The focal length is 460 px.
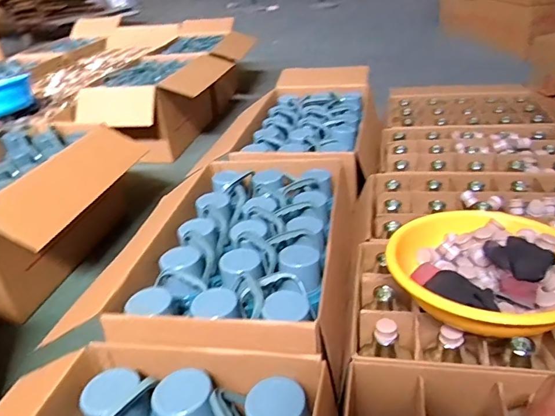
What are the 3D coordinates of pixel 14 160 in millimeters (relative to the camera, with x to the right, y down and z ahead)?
(-855, -157, 1570)

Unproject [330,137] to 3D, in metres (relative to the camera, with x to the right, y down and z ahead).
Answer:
(0.175, -0.233, 1.511)

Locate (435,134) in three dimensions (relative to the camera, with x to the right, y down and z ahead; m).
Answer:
(0.557, -0.259, 1.593)

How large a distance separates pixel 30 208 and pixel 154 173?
743mm

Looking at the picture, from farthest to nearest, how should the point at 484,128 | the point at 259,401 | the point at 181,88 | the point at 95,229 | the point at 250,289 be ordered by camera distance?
1. the point at 181,88
2. the point at 95,229
3. the point at 484,128
4. the point at 250,289
5. the point at 259,401

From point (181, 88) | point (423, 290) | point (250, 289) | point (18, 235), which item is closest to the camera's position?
point (423, 290)

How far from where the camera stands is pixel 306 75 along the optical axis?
6.889 ft

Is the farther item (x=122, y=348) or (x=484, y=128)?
(x=484, y=128)

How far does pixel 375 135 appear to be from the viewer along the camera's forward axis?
5.119 ft

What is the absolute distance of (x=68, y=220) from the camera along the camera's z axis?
1.51 m

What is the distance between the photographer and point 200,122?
2.64m

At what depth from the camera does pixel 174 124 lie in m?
2.35

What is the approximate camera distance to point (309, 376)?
2.382 ft

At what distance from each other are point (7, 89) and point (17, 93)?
0.123 ft

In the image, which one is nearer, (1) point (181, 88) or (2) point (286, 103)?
(2) point (286, 103)

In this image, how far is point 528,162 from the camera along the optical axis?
134.2 centimetres

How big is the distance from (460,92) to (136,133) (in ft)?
4.71

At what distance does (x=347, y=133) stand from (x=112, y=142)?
867mm

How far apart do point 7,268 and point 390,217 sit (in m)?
1.10

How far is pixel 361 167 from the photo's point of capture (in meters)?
1.37

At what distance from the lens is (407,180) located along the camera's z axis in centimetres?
130.6

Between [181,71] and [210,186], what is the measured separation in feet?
4.01

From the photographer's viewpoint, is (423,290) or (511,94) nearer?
(423,290)
